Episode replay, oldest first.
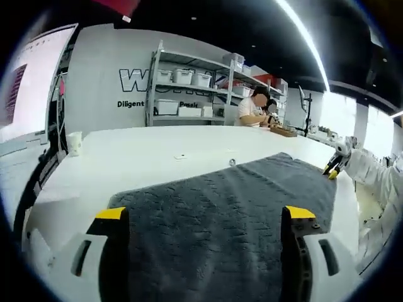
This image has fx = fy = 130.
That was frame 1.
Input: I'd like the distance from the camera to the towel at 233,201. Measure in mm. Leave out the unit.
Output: 252
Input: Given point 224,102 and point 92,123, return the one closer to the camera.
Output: point 92,123
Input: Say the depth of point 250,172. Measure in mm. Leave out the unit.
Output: 380
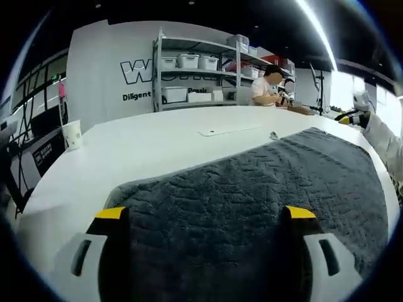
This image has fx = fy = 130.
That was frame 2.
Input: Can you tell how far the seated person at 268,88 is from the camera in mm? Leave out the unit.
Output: 1332
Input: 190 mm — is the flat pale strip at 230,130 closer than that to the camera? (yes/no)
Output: No.
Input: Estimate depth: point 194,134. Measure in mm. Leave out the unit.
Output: 335
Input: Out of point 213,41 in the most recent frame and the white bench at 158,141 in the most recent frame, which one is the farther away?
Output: point 213,41 in the most recent frame
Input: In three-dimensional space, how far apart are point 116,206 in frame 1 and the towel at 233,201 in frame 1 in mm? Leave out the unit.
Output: 225
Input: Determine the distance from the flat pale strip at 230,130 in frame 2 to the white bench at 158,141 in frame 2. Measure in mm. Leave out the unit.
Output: 196
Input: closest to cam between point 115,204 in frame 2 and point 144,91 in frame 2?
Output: point 115,204 in frame 2
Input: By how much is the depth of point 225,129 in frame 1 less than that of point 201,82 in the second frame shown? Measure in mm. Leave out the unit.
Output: 1481
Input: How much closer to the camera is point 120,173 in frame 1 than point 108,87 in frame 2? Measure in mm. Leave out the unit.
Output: 1382
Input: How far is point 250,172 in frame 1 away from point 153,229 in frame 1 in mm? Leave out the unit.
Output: 310
